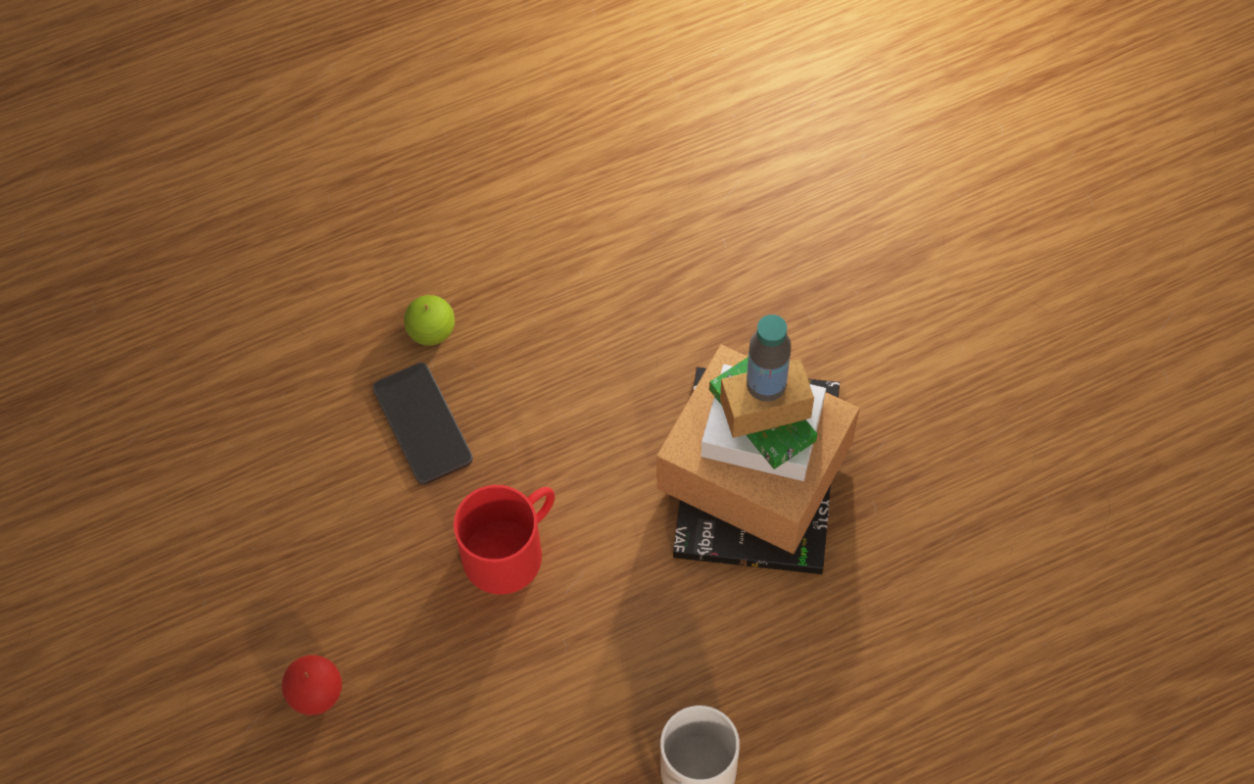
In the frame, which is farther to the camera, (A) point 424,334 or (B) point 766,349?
(A) point 424,334

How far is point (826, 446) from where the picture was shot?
217.1 cm

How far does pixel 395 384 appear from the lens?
7.642 feet

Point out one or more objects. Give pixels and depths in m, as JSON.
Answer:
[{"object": "box", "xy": [762, 413], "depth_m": 2.072}, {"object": "bottle", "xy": [768, 359], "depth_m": 1.989}]

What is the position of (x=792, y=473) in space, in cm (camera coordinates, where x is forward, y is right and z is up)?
(214.3, 18.0, -8.9)

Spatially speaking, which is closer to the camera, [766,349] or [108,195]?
[766,349]

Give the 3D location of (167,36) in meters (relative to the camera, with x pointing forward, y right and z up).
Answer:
(2.570, -0.600, 0.464)

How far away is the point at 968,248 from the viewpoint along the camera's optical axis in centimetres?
240.8

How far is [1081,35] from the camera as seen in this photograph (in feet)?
8.35

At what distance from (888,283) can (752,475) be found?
36.8cm

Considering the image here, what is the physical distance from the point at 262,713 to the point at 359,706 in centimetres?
10.7

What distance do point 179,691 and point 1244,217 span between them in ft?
4.56

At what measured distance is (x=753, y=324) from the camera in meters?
2.37

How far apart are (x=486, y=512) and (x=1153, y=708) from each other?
0.77 metres

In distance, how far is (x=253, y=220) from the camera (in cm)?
244.3

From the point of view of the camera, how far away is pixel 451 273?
2404 millimetres

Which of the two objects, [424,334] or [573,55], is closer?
[424,334]

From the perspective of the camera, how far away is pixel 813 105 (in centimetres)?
250.5
